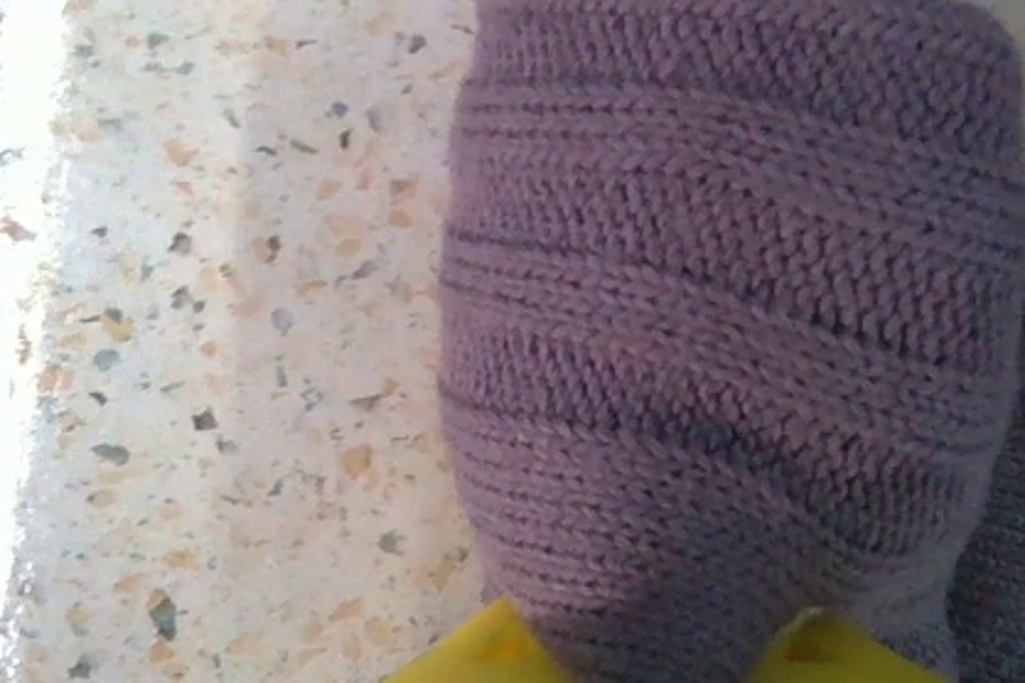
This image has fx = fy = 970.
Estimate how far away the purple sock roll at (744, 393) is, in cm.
7.7
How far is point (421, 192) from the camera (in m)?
0.114
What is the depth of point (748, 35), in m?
0.069
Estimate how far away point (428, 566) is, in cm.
11.6
